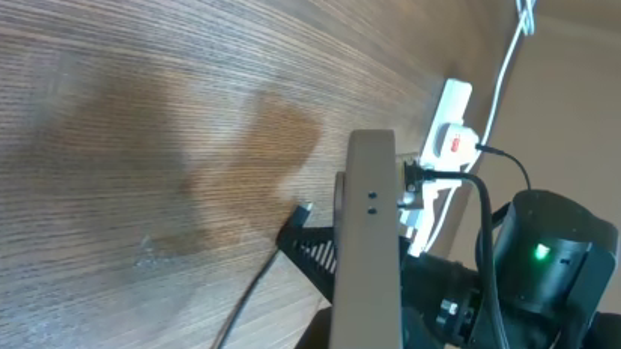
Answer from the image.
Operator: Along the viewing direction, how far away is the surface at (x=48, y=175) in millimeters? No need to be exact.
Robot: 216
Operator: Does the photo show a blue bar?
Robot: no
Operator: Depth check: which is nearer the camera, the surface at (x=146, y=172) or the red switch? If it isn't there, say can't see it.
Robot: surface at (x=146, y=172)
Operator: the surface at (x=312, y=264) further than 800 mm from cam
Robot: no
